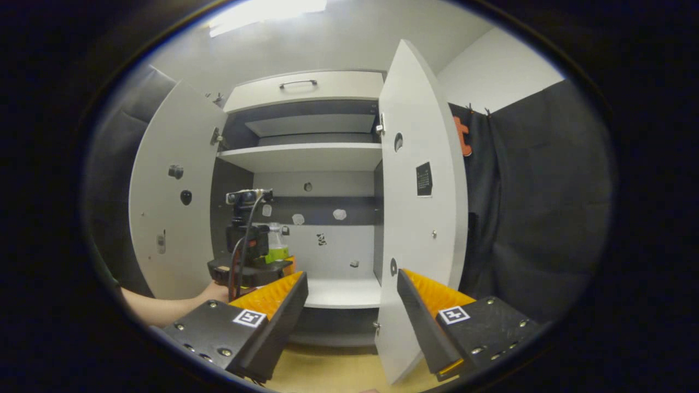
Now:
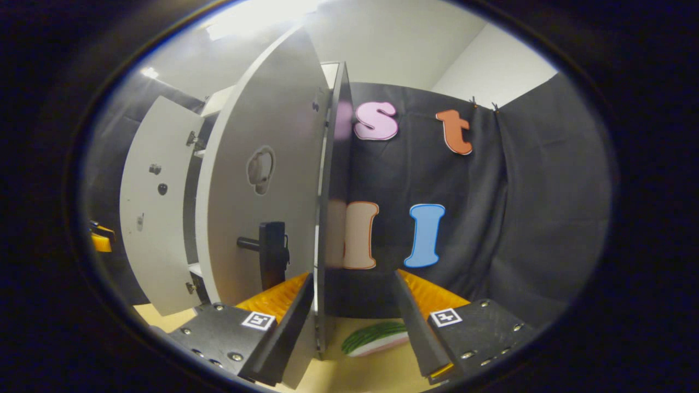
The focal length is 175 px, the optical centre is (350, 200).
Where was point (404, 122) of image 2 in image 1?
hidden
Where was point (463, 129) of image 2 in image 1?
[464, 134]
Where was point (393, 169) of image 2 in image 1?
hidden
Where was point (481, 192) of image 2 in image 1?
[481, 188]
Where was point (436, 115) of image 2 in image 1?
hidden
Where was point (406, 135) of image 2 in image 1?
hidden
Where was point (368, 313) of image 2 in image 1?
hidden
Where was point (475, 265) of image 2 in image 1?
[480, 250]
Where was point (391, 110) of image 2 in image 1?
hidden
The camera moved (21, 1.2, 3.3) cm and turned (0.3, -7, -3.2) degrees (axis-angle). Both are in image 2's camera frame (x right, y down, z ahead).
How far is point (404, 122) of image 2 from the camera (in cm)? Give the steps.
Same point in image 1: hidden, so can't triangulate
Estimated depth ~ 68.6 cm
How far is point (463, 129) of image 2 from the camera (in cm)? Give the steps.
Same point in image 1: (464, 134)
Lens distortion: too large to triangulate
Estimated depth ~ 67.5 cm
